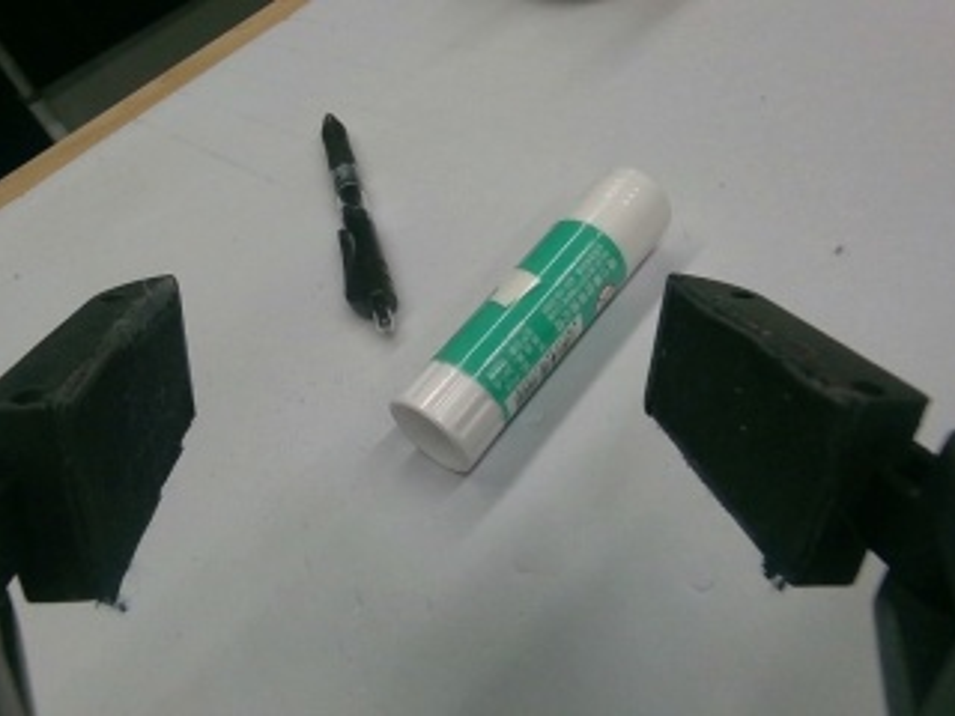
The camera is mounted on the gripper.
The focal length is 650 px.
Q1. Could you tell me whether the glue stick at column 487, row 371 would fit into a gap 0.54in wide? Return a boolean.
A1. false

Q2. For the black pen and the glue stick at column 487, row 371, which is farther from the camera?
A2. black pen

